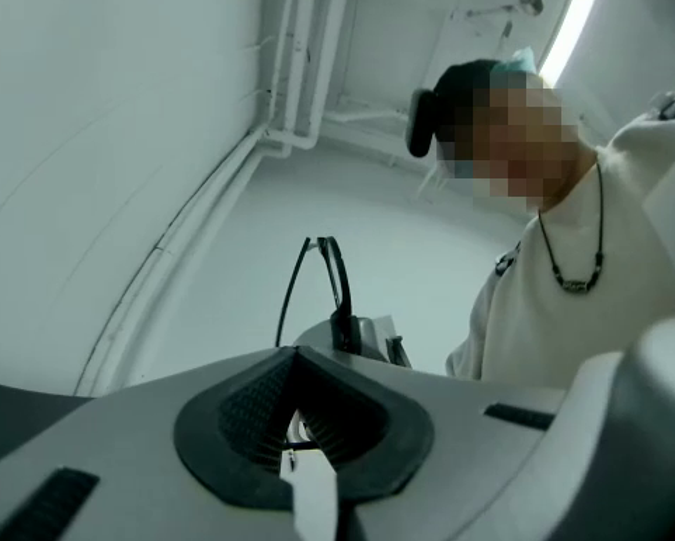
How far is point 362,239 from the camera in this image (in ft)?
4.97

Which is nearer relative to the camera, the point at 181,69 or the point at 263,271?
the point at 181,69

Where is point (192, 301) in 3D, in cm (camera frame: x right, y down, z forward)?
(-70.8, 17.1, 90.0)

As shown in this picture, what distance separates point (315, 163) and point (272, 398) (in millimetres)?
2013

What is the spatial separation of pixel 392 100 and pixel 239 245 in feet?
6.84

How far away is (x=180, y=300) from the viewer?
86.5 cm

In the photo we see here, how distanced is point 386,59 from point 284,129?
1249 millimetres

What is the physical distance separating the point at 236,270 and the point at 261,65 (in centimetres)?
141.7

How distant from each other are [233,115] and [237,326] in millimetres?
1236

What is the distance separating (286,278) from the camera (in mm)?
1159

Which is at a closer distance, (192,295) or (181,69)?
(181,69)

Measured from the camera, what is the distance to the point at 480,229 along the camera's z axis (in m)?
2.18

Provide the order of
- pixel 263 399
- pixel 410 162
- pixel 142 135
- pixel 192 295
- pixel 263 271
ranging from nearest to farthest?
1. pixel 263 399
2. pixel 142 135
3. pixel 192 295
4. pixel 263 271
5. pixel 410 162

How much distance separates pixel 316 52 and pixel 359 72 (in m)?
0.73

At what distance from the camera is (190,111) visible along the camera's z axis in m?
0.60

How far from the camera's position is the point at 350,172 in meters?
1.91

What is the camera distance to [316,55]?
1.07 meters

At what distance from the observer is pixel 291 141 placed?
1.44m

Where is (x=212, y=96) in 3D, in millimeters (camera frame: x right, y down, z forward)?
(-568, -840, 702)

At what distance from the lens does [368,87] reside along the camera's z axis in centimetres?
171.0

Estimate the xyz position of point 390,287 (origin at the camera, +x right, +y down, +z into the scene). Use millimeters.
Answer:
(346, 111, 1398)

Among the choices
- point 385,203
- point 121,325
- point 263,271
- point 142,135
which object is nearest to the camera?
point 142,135

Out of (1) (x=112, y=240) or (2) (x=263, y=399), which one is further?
(1) (x=112, y=240)
